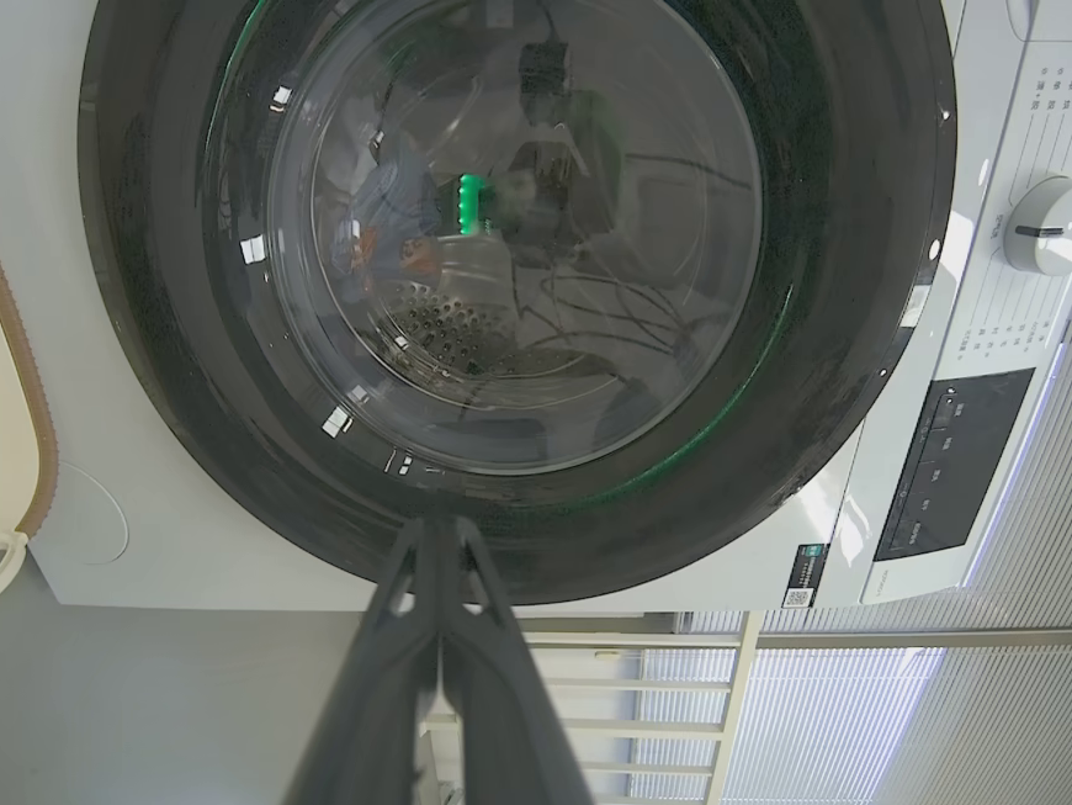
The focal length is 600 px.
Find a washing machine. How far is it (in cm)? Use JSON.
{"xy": [645, 250], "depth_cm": 35.2}
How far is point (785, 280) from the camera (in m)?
0.316
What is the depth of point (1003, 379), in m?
0.342
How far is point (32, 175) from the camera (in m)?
0.346
